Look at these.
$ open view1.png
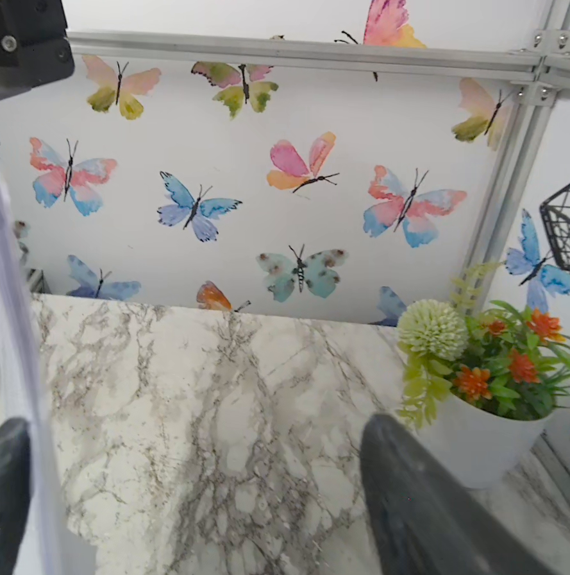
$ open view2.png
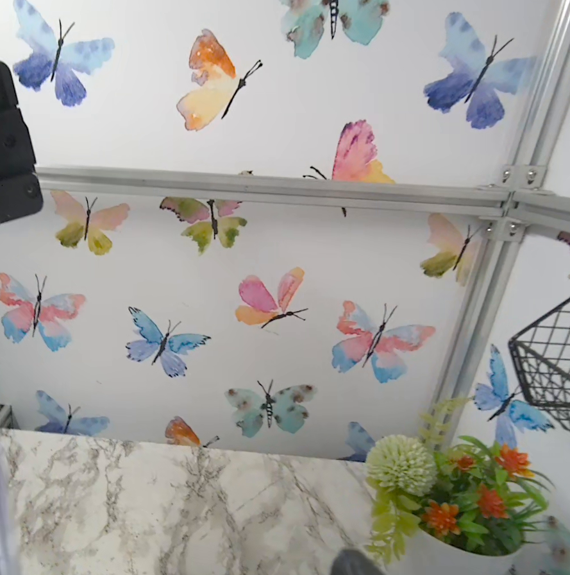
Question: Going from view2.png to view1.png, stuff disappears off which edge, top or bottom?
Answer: top

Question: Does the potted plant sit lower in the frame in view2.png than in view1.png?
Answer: yes

